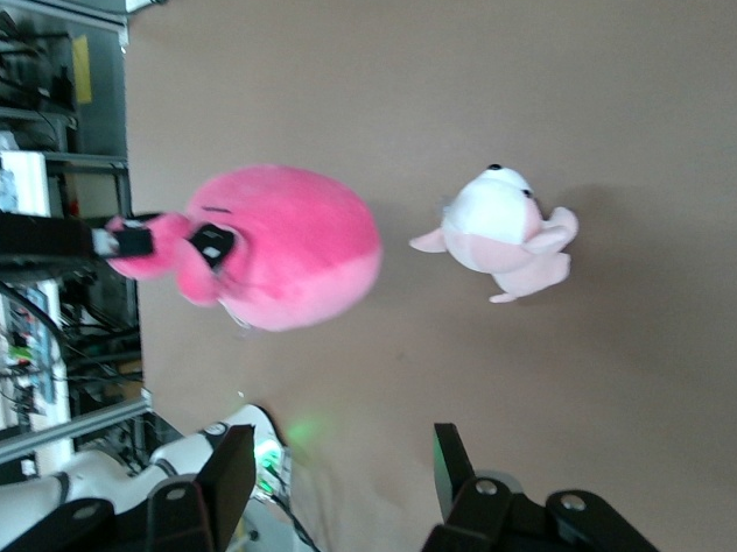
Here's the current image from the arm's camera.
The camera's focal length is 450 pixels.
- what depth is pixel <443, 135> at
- Around 65 centimeters.
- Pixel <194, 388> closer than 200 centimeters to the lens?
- Yep.
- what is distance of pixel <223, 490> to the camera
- Around 12 centimeters.
